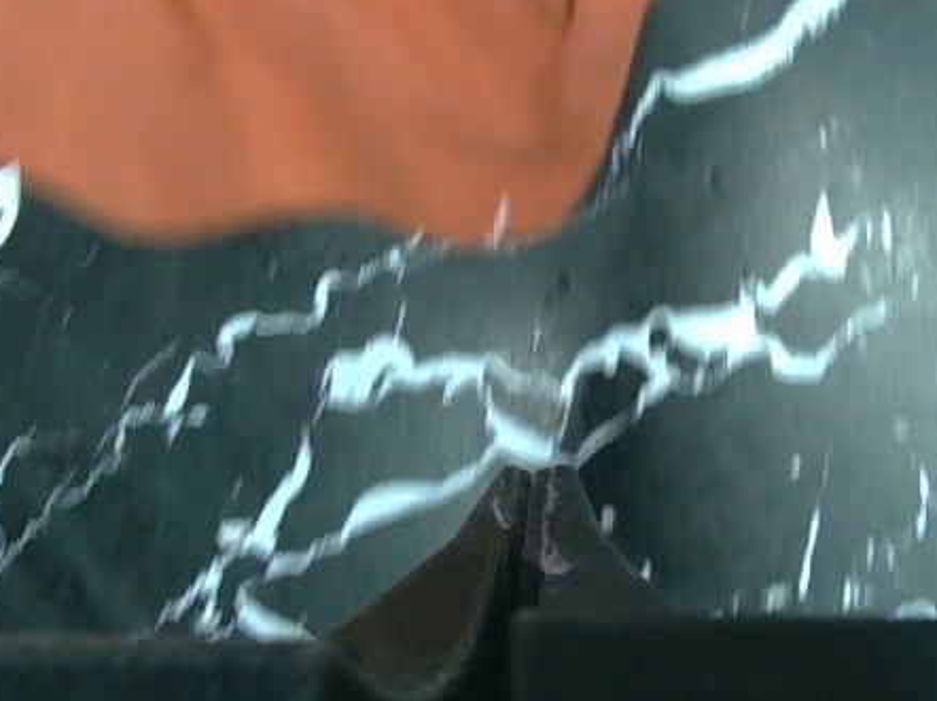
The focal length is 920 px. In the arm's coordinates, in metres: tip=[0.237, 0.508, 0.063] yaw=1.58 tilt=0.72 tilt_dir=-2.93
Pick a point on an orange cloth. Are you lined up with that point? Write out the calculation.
Orange cloth: pixel (244, 49)
Going straight down, the gripper lands at: (571, 433)
Gap right in the image ~ -0.055 m
Gap up in the image ~ 0.073 m
Image right, in the arm's axes = (cos(yaw), sin(yaw)) = (cos(1.58), sin(1.58)) = (-0.009, 1.000)
Image up, in the arm's axes = (-sin(yaw), cos(yaw)) = (-1.000, -0.009)
Move = gap right * image right + gap up * image up = -0.055 * (-0.009, 1.000) + 0.073 * (-1.000, -0.009) = (-0.073, -0.056) m
Goal = tip + move = (0.237, 0.508) + (-0.073, -0.056) = (0.164, 0.452) m
Distance to move = sqrt((-0.073)**2 + (-0.056)**2) = 0.092 m
Lined up (within 0.02 m)? 0.092 >= 0.02, so no
